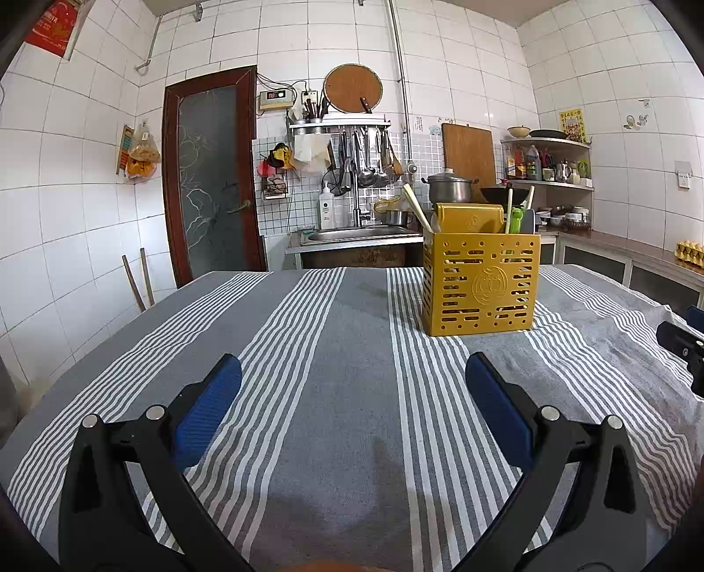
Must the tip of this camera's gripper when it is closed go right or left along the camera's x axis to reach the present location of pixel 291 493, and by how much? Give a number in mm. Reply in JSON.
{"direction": "left", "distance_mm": 38}

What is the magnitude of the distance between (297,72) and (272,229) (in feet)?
3.380

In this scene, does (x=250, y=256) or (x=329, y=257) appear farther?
(x=250, y=256)

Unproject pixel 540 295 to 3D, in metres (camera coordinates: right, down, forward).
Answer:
(0.346, 0.026, 0.410)

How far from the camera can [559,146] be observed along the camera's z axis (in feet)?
4.497

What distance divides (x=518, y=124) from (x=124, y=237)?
2968 mm

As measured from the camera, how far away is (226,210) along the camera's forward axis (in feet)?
4.899

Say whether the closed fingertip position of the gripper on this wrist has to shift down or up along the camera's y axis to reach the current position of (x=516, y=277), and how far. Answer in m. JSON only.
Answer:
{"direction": "up", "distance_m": 0.039}

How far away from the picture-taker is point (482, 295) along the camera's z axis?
1.016 ft

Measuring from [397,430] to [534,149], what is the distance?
84.70 inches

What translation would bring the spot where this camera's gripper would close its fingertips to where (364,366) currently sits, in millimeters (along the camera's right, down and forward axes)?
(13, 55, 145)

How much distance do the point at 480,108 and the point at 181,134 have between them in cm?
208.9

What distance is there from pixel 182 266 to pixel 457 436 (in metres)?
1.809

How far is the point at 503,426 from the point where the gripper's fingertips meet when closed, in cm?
8.0

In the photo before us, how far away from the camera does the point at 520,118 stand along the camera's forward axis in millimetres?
1624

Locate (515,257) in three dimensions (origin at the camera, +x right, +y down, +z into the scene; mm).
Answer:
(204, -29, 293)

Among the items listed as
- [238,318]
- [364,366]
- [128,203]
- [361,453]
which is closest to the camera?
[361,453]

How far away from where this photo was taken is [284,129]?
1.398 metres

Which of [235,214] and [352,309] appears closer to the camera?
[352,309]

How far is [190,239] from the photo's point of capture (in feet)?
4.925

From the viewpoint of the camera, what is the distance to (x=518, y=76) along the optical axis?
151.9cm

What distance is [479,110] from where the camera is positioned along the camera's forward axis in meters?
1.561

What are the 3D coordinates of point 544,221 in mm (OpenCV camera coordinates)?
(1454, -448, 1638)

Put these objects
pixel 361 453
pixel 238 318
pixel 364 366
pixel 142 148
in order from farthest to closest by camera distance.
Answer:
pixel 142 148, pixel 238 318, pixel 364 366, pixel 361 453

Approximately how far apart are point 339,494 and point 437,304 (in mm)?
242

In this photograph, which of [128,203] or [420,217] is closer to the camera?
[420,217]

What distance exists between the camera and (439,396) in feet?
0.722
